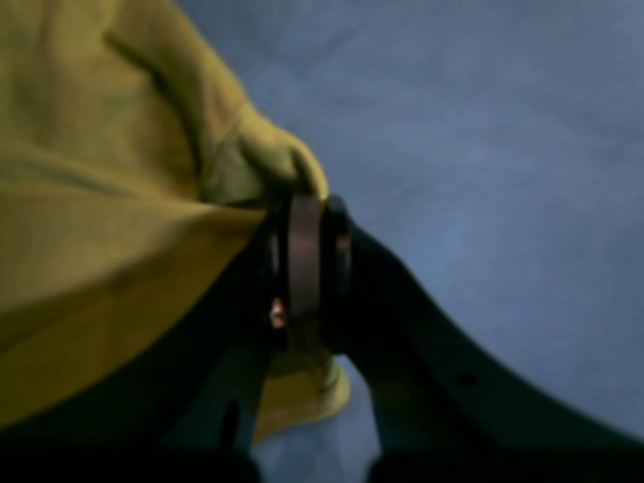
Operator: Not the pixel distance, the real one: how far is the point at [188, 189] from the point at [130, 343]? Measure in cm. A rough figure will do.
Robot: 5 cm
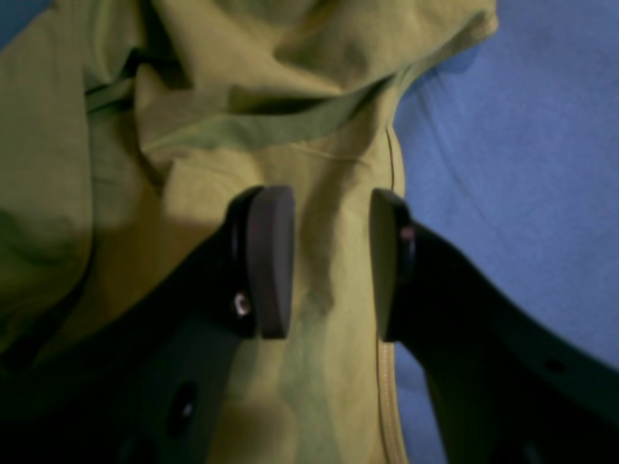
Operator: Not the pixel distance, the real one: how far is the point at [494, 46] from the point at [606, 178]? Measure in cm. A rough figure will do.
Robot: 10 cm
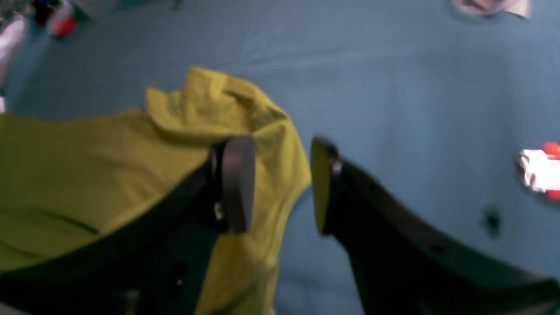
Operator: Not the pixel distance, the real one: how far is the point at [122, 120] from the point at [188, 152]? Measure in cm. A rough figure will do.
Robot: 12 cm
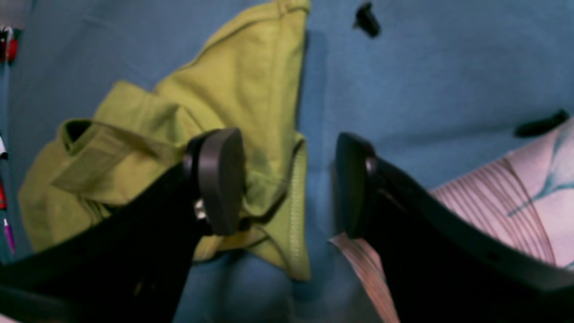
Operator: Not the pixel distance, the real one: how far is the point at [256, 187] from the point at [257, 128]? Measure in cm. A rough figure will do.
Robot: 3 cm
